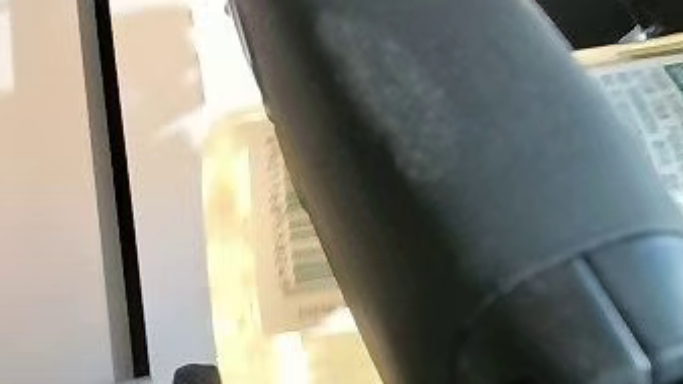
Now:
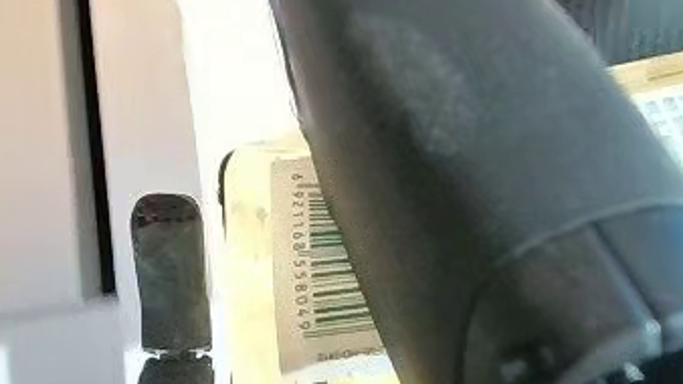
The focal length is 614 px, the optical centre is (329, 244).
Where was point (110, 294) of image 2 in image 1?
[143, 376]
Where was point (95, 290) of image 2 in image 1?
[128, 371]
